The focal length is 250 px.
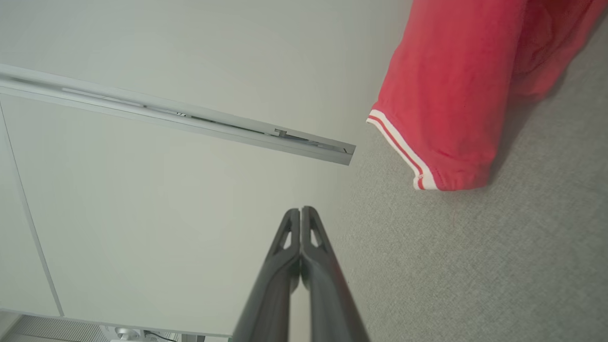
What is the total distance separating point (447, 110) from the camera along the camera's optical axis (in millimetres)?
179

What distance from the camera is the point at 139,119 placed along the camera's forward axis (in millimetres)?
716

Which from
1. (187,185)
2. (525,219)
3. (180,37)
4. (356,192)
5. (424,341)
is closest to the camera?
(525,219)

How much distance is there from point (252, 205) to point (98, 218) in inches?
20.73

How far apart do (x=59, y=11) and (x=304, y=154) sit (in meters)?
0.713

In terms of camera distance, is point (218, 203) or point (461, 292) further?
point (218, 203)

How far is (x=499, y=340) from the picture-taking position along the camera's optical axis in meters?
0.145

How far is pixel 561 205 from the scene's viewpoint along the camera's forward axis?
0.134m

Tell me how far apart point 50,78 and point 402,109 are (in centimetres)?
89.5

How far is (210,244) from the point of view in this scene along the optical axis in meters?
0.887

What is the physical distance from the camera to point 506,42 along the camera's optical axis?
0.513 ft

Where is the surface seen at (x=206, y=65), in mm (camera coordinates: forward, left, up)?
(682, 257, 276)

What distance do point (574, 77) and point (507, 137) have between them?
0.046 m

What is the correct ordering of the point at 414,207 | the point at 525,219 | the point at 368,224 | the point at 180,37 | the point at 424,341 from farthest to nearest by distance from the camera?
the point at 180,37, the point at 368,224, the point at 414,207, the point at 424,341, the point at 525,219

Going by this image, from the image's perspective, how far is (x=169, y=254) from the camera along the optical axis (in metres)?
0.891

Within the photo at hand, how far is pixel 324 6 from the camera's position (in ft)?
2.121

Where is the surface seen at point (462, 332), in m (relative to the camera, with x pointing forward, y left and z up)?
(0.168, -0.112, -0.113)

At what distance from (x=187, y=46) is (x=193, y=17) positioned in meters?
0.069

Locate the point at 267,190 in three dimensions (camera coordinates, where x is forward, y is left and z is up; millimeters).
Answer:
(823, 121, -64)

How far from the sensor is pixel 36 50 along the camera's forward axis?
24.73 inches

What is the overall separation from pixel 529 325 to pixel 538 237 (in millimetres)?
50

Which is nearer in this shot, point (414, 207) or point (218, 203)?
point (414, 207)
